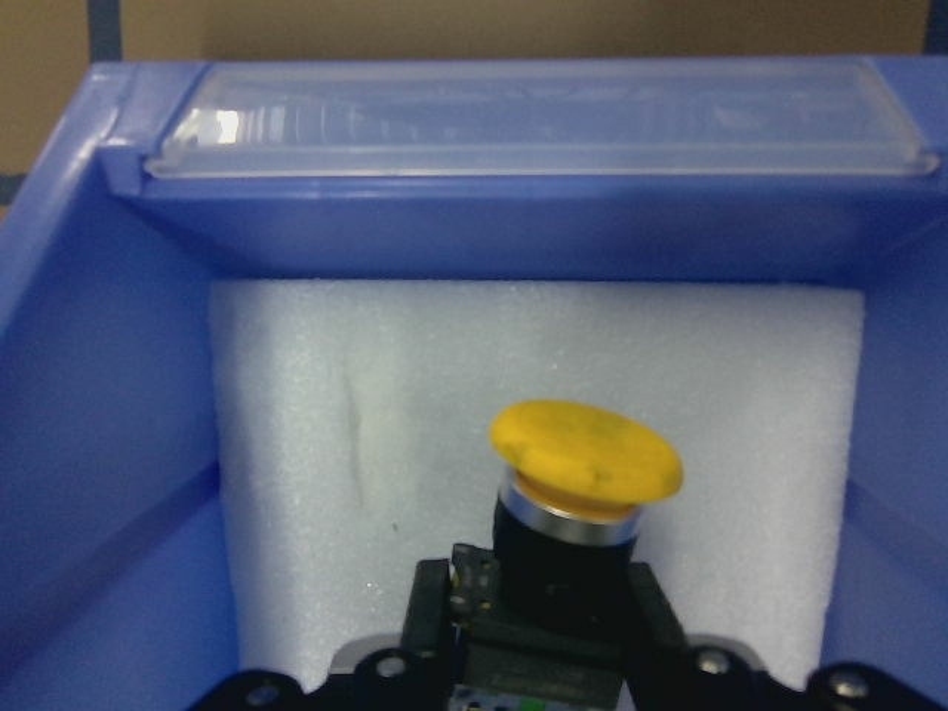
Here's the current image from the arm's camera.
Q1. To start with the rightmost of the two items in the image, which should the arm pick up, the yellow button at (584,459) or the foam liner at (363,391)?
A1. The yellow button

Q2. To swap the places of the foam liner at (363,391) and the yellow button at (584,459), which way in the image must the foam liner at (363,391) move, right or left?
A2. Right

